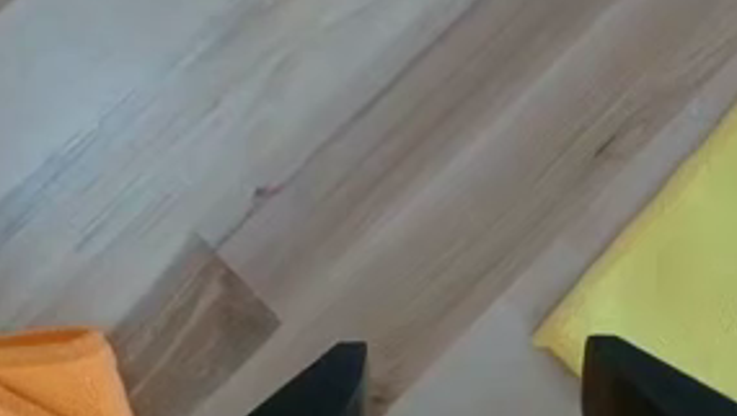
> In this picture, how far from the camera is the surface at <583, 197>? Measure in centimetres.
28.6
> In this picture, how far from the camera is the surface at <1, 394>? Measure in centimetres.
24.0
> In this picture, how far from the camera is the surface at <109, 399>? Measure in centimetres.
24.5
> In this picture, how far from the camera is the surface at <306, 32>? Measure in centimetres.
27.7
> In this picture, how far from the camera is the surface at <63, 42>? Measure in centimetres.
26.5
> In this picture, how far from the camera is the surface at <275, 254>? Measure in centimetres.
26.9
